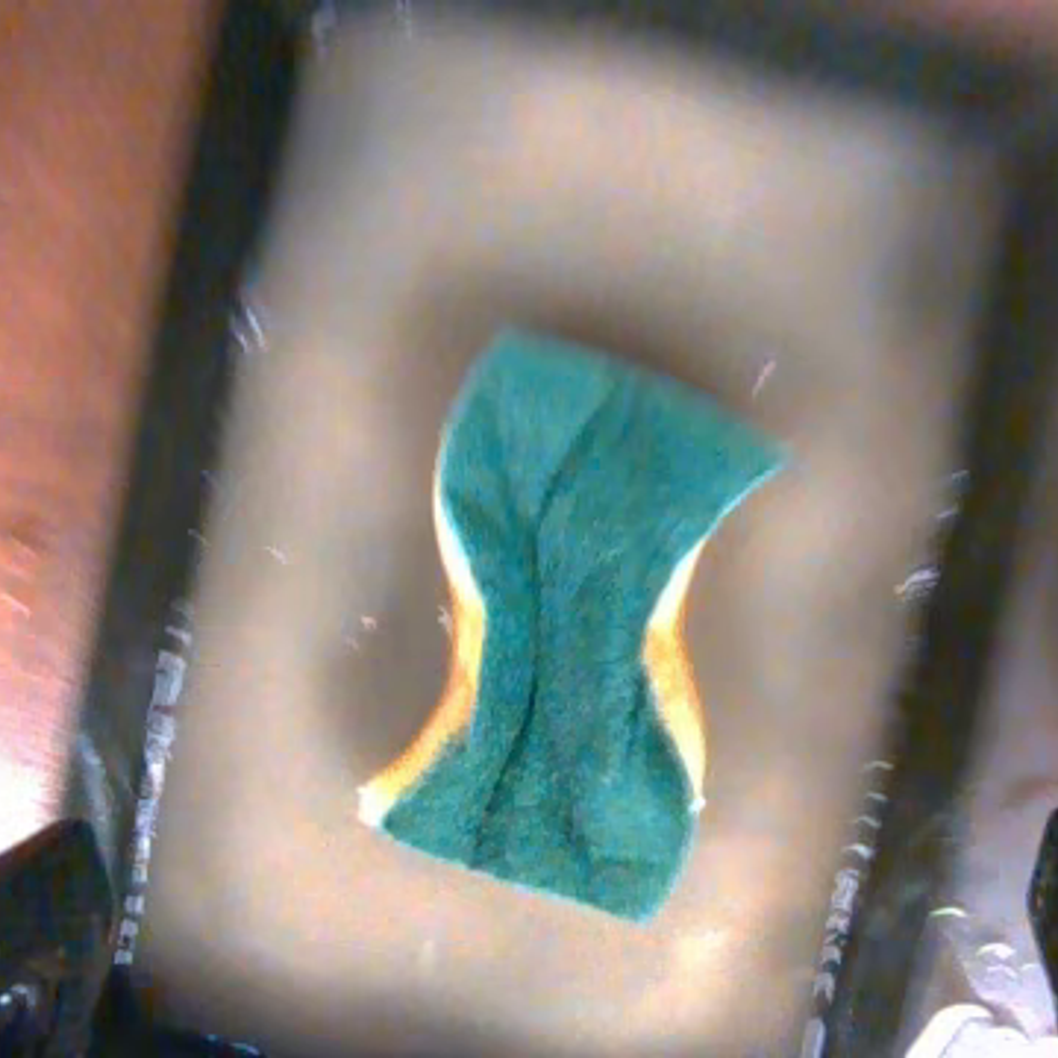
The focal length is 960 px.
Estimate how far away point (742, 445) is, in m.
0.197
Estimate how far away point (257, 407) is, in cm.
23.3
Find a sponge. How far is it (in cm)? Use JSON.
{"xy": [571, 633], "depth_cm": 19.6}
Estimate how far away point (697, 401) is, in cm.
23.4
